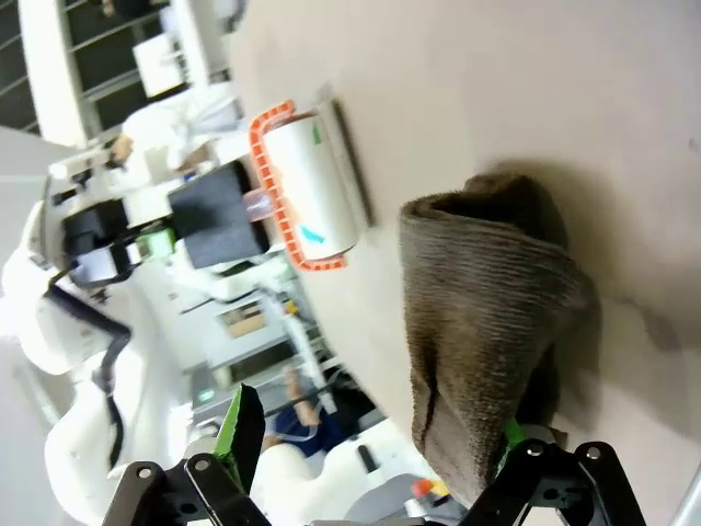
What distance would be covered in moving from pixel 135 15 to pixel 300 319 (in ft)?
17.63

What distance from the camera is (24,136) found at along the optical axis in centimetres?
293.9

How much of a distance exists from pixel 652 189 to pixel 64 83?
247.52 inches

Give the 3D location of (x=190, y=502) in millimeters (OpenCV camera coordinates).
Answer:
(-45, 64, 92)

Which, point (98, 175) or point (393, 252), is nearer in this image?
point (393, 252)

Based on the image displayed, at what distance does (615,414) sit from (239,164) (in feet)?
1.03

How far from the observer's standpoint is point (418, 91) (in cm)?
18.8

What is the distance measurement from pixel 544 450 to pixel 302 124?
0.25 meters

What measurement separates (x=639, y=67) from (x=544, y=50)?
0.04m

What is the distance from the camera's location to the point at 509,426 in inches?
4.59

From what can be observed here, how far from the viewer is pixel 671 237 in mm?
93

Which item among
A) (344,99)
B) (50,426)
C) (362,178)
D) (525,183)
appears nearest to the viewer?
(525,183)

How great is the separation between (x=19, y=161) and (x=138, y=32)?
9.922ft

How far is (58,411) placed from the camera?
213.1 cm

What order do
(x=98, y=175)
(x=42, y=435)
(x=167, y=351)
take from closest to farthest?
(x=98, y=175) → (x=42, y=435) → (x=167, y=351)

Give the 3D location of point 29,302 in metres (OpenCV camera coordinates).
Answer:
(-0.333, 0.033, 0.317)

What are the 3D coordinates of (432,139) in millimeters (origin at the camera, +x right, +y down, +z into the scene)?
(42, -68, 197)

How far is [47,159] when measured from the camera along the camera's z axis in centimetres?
344.7

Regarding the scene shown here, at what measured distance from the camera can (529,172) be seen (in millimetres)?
143

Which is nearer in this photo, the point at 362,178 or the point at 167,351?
the point at 362,178

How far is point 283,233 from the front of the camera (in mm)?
327

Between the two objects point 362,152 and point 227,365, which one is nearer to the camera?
point 362,152

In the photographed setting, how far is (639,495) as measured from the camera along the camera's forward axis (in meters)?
0.13
